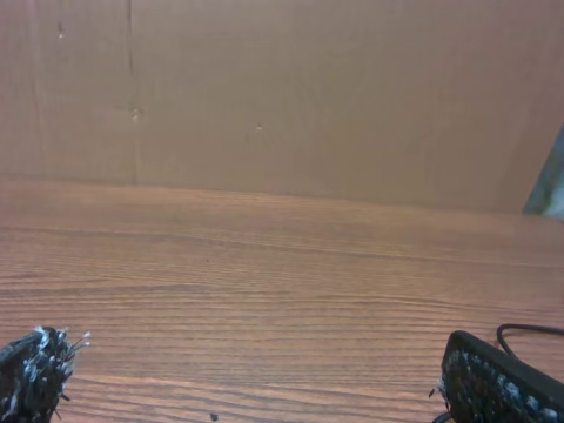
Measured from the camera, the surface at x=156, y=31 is 52.5 cm away.
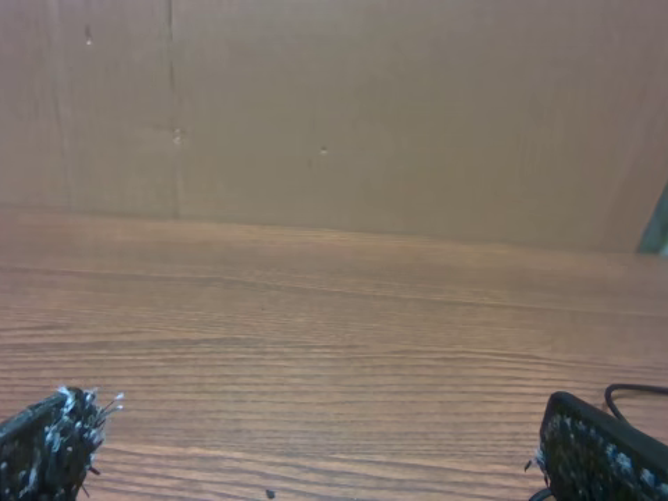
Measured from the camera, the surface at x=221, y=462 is 29.0 cm away.
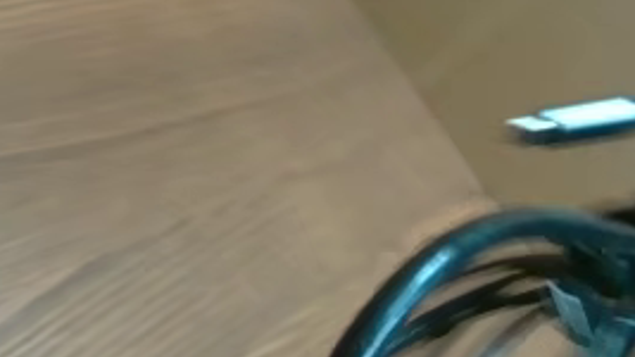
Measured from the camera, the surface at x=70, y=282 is 54.4 cm away.
